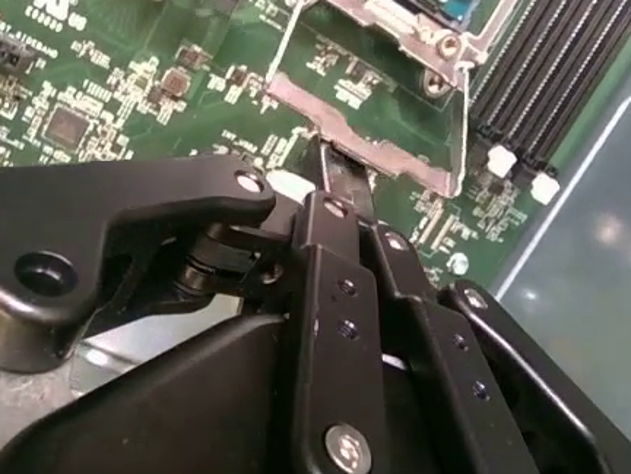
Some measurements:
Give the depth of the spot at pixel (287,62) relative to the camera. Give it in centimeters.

18.8

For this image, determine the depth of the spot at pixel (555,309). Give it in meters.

0.197

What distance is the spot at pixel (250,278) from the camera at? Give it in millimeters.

114

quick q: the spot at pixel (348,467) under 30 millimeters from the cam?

no

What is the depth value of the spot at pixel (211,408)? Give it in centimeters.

7.1

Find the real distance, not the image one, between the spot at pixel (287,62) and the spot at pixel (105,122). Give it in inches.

2.4

